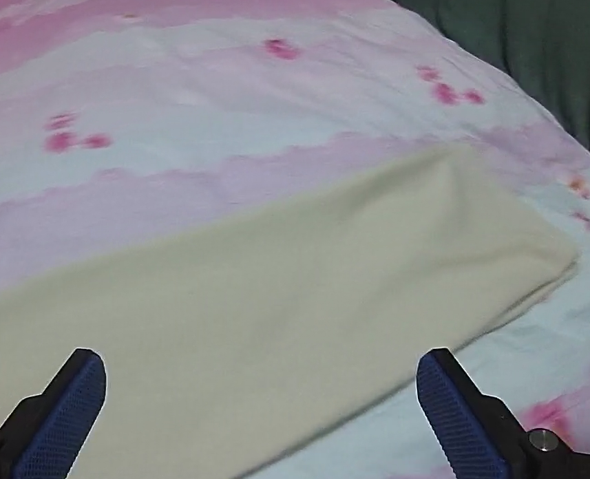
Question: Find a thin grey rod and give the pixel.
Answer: not in this picture

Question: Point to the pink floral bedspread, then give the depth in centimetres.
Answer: (140,71), 58.6 cm

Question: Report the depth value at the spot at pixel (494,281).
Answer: 44.5 cm

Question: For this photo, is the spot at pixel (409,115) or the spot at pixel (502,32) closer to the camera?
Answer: the spot at pixel (409,115)

